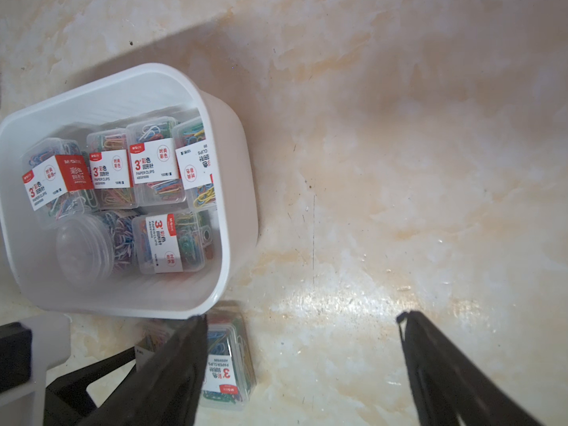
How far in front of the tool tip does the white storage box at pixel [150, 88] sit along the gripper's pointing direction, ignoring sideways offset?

Roughly 14.5 cm ahead of the tips.

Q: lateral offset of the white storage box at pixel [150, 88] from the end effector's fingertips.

Best guess: 11.5 cm to the left.

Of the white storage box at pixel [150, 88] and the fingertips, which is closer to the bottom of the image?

The fingertips are nearer the bottom of the image than the white storage box at pixel [150, 88].

